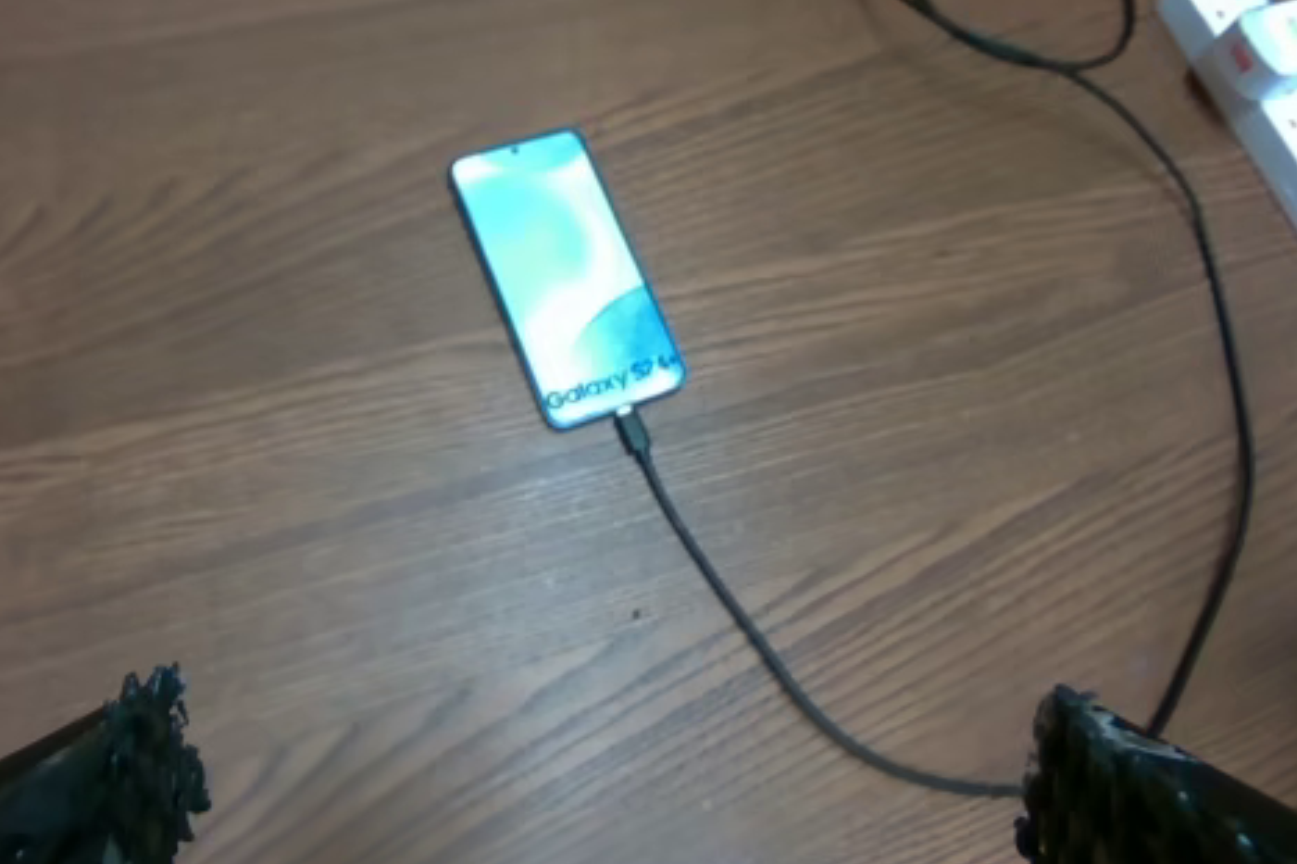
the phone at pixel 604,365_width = 0.072m.
